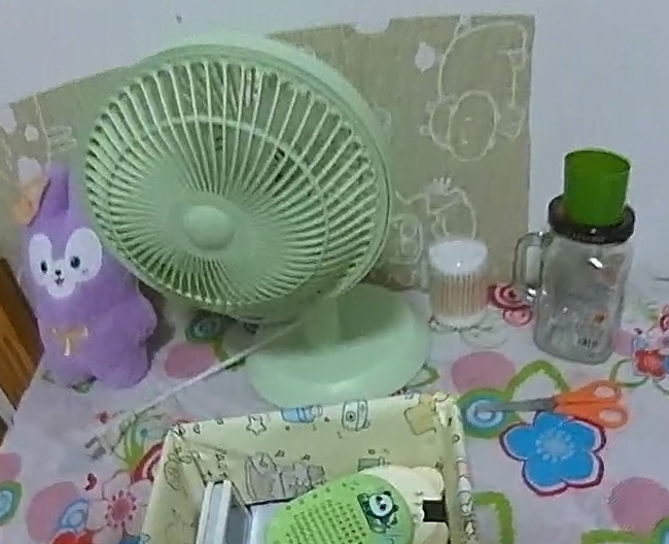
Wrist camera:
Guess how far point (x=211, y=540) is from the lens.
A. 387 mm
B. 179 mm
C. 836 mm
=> A
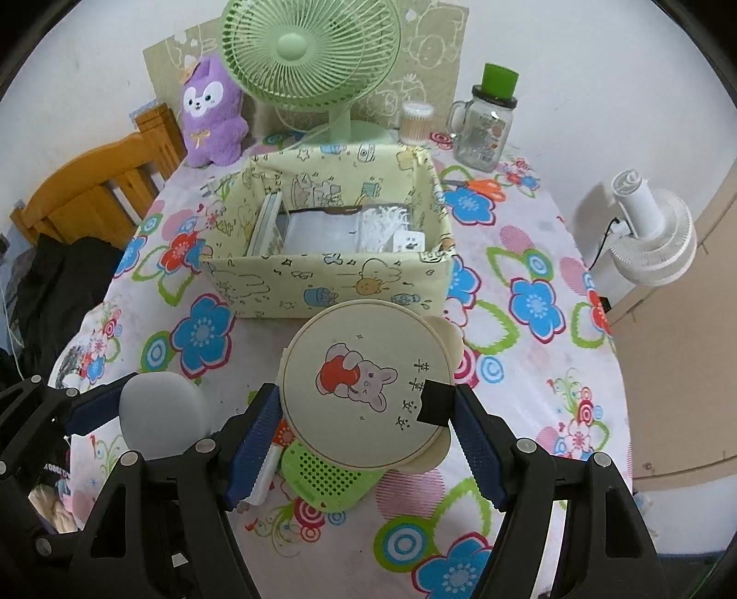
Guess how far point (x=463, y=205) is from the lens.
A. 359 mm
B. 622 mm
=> A
